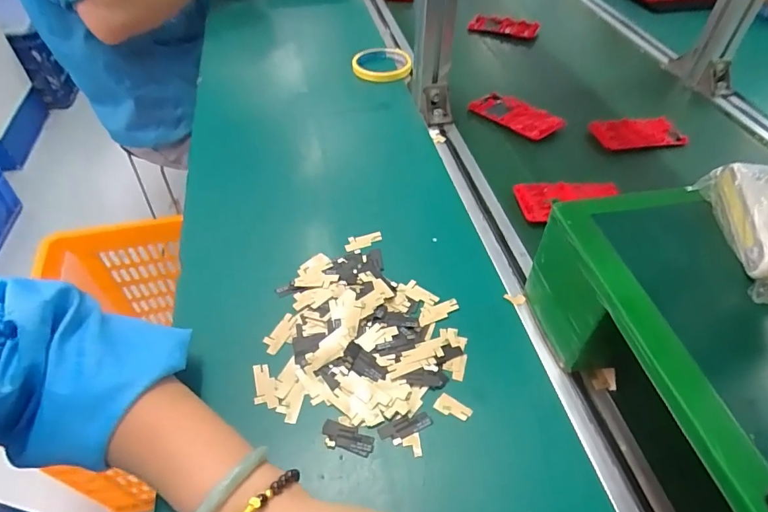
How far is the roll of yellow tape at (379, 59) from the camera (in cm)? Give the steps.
Opposite edges: (351, 64), (412, 64)
Actual span ≈ 9.7 cm
Span in the image = 412 - 351 = 61 px
Focal length ≈ 450 px
Depth = focal length · actual span / span in the image = 450 · 9.7 / 61 = 71.6 cm
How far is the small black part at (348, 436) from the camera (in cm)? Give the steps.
Opposite edges: (322, 431), (374, 446)
Actual span ≈ 4.0 cm
Span in the image = √((374 - 322)² + (446 - 431)²) = 54 px
Depth = focal length · actual span / span in the image = 450 · 4.0 / 54 = 33.3 cm
